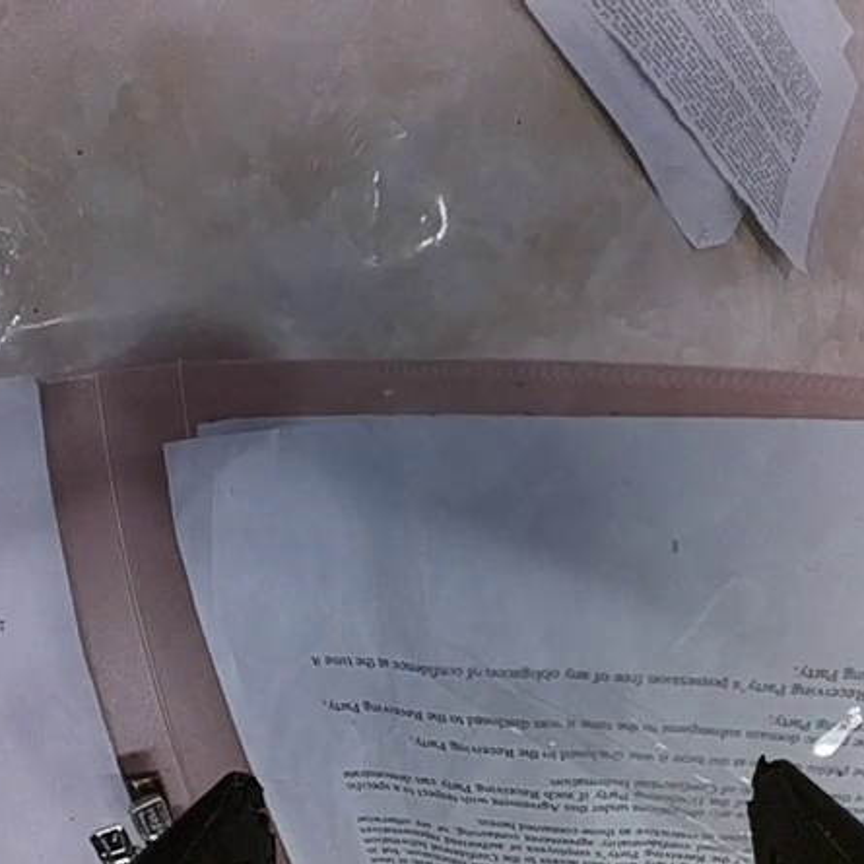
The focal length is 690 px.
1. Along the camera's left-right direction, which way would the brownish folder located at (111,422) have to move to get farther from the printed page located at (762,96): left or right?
left
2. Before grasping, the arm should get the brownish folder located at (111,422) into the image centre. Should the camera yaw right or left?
left
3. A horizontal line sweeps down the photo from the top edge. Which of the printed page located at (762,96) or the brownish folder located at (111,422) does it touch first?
the printed page
